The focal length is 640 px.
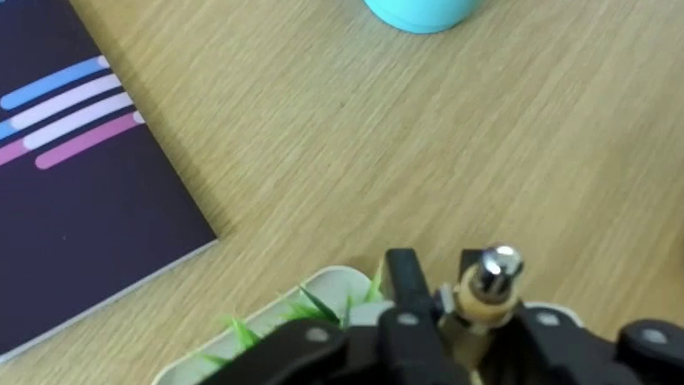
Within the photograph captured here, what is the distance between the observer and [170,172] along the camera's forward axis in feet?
1.161

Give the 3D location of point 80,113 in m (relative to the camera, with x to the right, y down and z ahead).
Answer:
(-0.145, -0.044, 0.352)

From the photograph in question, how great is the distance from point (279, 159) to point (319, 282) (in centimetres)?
7.9

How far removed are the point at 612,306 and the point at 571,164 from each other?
95 millimetres

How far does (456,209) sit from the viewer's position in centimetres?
39.6

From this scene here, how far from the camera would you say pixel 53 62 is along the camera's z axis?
0.360 meters

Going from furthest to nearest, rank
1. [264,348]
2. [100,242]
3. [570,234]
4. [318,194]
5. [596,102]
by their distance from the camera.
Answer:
[596,102] > [570,234] > [318,194] > [100,242] > [264,348]

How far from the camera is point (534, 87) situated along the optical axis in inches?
17.38

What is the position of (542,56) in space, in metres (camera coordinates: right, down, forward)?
(0.140, -0.094, 0.452)

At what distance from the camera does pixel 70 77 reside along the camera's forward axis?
0.358 meters

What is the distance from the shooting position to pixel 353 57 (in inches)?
16.45

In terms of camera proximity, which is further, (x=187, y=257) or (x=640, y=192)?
(x=640, y=192)

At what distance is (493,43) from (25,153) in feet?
1.002

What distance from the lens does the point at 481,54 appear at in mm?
441

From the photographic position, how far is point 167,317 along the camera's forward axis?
33.8 centimetres

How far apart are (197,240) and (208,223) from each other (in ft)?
0.037

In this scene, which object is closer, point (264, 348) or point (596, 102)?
point (264, 348)

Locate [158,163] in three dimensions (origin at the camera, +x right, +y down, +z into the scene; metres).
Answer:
(-0.102, -0.016, 0.354)

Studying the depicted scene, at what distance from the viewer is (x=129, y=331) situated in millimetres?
331

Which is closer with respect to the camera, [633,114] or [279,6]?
[279,6]

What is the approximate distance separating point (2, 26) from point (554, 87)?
35.0 cm

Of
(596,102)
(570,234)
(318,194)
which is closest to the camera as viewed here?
(318,194)

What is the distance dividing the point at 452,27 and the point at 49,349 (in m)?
0.319
